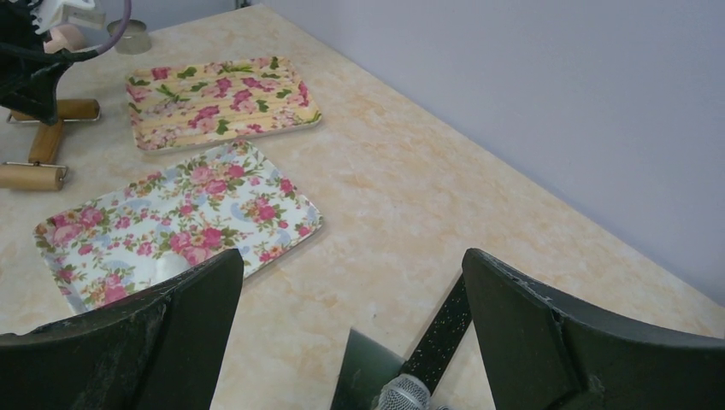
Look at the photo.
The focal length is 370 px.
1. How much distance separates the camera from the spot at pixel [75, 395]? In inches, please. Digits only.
2.4
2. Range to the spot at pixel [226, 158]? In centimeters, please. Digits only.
57.1
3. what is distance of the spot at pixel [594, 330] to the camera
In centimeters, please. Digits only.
7.2
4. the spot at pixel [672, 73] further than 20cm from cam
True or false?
True
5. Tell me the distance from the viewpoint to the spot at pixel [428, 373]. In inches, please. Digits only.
15.2
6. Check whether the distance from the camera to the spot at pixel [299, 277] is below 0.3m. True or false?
False
